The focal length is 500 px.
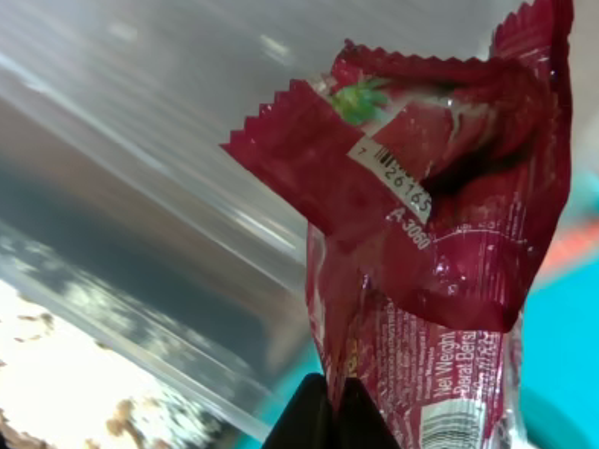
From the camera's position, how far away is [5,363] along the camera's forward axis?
30.2 centimetres

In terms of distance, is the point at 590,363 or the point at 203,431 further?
the point at 203,431

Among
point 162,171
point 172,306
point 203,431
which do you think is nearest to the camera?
point 162,171

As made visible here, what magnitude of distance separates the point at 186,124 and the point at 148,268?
0.082 meters

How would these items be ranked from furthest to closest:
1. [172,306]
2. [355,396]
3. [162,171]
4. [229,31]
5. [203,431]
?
[203,431]
[172,306]
[162,171]
[229,31]
[355,396]

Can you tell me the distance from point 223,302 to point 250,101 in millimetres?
107

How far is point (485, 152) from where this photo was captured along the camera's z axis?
0.084 meters

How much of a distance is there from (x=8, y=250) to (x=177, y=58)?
0.485 ft

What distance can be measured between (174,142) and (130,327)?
0.110m

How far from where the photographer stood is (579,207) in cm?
20.9

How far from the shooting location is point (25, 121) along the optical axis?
0.844ft

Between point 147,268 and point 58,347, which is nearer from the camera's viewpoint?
point 147,268

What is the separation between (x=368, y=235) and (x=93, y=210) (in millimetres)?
218

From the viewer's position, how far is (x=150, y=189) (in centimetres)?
25.6

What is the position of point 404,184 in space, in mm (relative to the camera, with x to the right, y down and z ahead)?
(18, -7, 83)

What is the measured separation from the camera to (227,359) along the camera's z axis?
0.914 ft

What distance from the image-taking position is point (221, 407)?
29.0 centimetres

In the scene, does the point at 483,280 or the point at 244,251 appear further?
the point at 244,251

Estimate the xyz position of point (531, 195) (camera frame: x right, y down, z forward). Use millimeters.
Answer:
(41, -5, 84)

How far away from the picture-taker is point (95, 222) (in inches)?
10.56

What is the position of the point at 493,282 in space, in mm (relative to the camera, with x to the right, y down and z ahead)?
(35, 10, 86)

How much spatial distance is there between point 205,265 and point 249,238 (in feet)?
0.099

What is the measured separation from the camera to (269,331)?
268 mm
